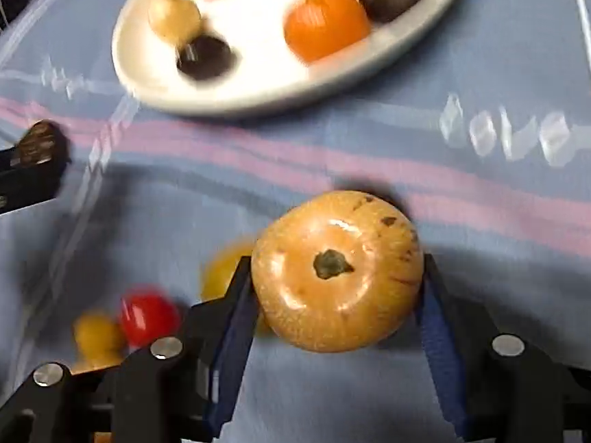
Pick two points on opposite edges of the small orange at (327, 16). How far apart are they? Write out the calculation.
Real size ≈ 4.4 cm
Edge pixels: (284, 38), (358, 2)
Size in the image = √((358 − 284)² + (38 − 2)²) = 82 px
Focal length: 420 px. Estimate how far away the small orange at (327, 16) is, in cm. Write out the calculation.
Depth = focal length × real size ÷ size in the image = 420 × 4.4 ÷ 82 = 22.5 cm
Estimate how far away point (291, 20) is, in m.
0.214
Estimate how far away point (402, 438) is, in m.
0.132
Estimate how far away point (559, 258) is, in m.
0.150
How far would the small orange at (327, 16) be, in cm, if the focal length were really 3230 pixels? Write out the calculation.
Depth = focal length × real size ÷ size in the image = 3230 × 4.4 ÷ 82 = 173.3 cm
